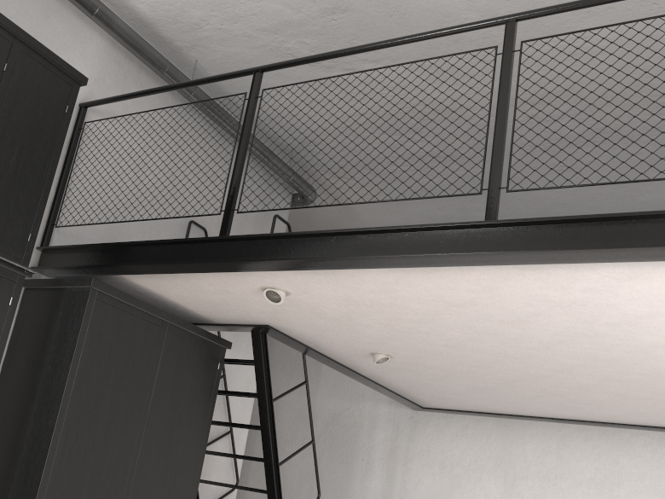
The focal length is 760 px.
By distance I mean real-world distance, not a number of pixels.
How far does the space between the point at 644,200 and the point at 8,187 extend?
17.6 feet

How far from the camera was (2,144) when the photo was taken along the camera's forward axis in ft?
13.4

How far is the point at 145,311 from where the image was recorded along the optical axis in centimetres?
472

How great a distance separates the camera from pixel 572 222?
10.2 ft

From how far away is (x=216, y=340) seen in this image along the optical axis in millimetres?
5286

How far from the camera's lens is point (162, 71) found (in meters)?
5.46

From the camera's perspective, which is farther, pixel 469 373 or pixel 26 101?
pixel 469 373

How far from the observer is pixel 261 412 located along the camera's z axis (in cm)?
537

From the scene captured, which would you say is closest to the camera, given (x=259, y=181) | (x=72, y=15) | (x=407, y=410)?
(x=72, y=15)

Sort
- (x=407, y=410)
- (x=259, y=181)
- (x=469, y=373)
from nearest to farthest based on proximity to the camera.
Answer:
(x=469, y=373) → (x=259, y=181) → (x=407, y=410)

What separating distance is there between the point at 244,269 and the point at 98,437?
4.55 feet

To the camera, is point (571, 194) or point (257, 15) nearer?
point (257, 15)

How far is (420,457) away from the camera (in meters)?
7.36

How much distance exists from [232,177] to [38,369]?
1.60 m

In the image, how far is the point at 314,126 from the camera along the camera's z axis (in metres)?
6.56

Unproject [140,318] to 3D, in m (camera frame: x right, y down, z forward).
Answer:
(-1.20, 0.43, 4.67)

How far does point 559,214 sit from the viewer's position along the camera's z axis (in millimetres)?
7478

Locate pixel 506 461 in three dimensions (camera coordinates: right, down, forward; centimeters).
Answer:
(160, 194, 696)

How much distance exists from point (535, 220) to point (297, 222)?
570 centimetres

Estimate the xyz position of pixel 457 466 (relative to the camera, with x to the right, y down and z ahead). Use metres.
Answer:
(1.18, 2.05, 7.16)

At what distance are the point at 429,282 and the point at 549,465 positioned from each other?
379 centimetres

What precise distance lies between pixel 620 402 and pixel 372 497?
281 cm

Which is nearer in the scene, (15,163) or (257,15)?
(15,163)
